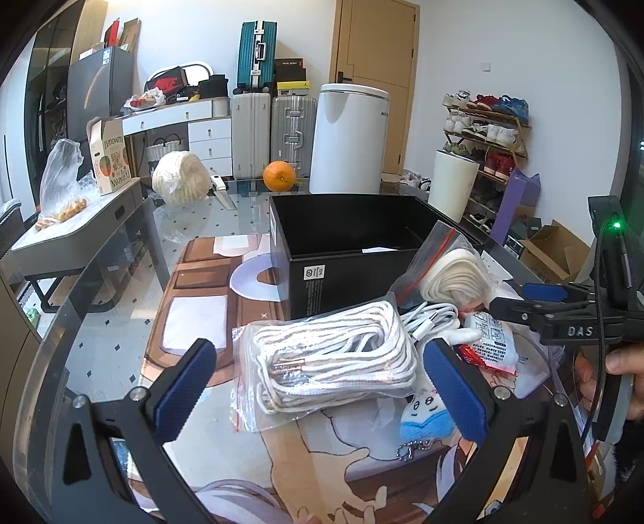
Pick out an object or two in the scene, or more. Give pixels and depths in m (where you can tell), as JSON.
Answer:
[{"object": "open black box", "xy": [346, 257], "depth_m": 0.151}, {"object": "white kettle", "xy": [348, 136], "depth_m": 0.384}, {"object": "cream yarn ball", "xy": [180, 177], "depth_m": 0.360}, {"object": "glass table", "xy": [104, 347]}, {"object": "small blue plush", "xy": [426, 415], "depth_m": 0.108}, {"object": "bagged cream cloth roll", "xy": [451, 274], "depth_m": 0.167}]

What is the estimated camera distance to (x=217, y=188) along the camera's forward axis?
46.5 cm

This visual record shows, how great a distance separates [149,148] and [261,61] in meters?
1.15

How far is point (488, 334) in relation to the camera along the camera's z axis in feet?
0.54

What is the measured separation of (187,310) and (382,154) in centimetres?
42.5

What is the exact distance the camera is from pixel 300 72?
4.959 ft

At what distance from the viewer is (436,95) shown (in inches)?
68.51

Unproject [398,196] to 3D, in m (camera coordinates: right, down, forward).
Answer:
(0.090, -0.083, 0.269)

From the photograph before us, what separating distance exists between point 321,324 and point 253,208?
308 mm

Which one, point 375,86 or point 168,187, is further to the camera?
point 375,86

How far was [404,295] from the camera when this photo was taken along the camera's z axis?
179 millimetres

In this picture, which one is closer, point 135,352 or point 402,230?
point 135,352

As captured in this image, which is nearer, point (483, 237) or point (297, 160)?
point (483, 237)

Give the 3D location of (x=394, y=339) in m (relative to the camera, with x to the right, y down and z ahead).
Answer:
(0.042, 0.042, 0.134)

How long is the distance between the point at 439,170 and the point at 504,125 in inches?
54.41

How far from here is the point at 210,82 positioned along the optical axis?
1.33 meters

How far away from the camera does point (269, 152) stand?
1753mm

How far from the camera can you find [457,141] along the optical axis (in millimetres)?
1574
